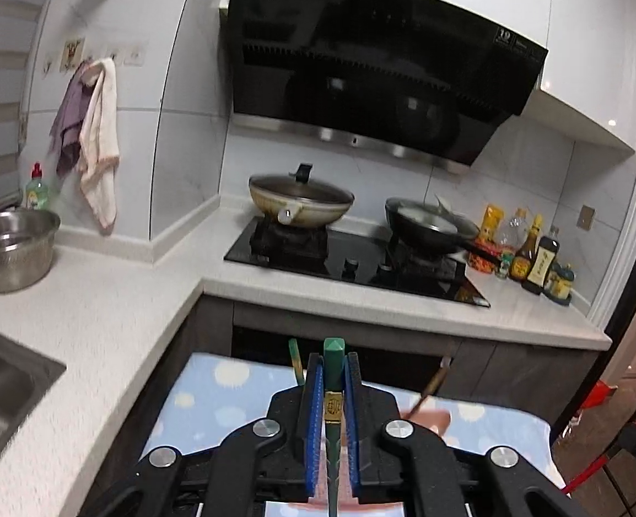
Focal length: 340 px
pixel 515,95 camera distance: 0.791m
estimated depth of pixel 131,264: 0.719m
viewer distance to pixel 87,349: 0.435m
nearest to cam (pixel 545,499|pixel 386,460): Pixel 545,499
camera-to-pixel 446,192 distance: 1.259m
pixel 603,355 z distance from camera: 0.868m
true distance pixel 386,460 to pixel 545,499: 0.038m
